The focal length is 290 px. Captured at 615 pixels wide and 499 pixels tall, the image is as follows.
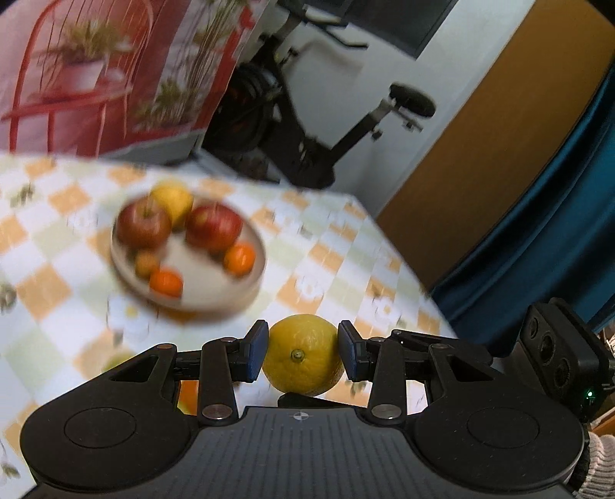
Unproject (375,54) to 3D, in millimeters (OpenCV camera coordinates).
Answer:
(363, -1001, 1109)

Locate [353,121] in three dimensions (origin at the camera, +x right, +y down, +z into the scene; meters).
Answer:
(0.262, -0.697, 1.318)

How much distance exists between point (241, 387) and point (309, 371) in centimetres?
14.8

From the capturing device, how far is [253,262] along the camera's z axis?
35.1 cm

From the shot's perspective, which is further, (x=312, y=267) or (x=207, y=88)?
(x=207, y=88)

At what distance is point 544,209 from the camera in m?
0.620

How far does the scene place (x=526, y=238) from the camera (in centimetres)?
63.0

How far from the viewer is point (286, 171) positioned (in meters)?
1.319

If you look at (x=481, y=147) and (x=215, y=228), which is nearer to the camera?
(x=215, y=228)

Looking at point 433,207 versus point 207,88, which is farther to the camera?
point 207,88

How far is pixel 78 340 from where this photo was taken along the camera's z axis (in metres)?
0.200

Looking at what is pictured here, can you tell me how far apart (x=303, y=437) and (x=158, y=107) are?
3.738ft

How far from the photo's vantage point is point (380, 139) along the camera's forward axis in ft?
4.325

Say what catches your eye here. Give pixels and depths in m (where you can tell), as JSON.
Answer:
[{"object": "yellow lemon", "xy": [302, 355], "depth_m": 0.143}, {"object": "exercise bike", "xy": [285, 137], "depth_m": 1.223}, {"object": "beige bowl", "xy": [214, 298], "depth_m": 0.309}, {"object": "blue curtain", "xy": [557, 214]}]

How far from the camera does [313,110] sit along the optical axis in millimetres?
1365

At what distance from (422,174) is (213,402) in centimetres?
89.3

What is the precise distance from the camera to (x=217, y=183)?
1.558 feet

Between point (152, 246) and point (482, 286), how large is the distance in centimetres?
89.2
